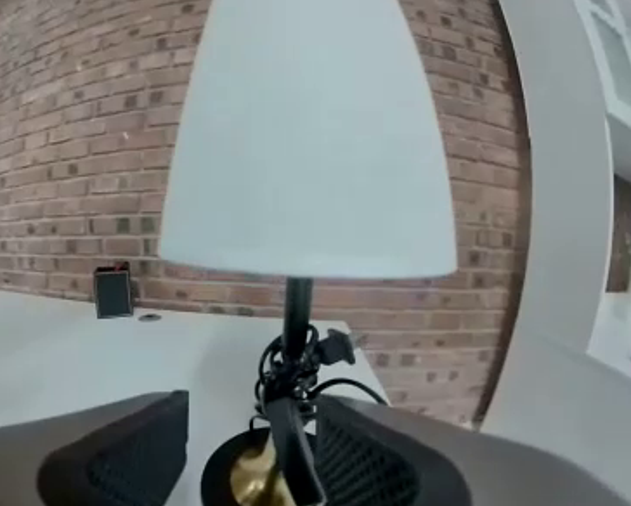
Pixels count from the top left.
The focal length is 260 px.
(1) Is the camera more than 1.2 m away from pixel 111,191?
a: No
b: Yes
Solution: a
(2) Let me check the distance from pixel 21,226 to pixel 229,427.
a: 0.218 m
b: 0.455 m
c: 0.105 m
d: 0.948 m
Solution: d
(3) I need to know which of pixel 403,78 and pixel 451,77 is farther from the camera.
a: pixel 451,77
b: pixel 403,78
Solution: a
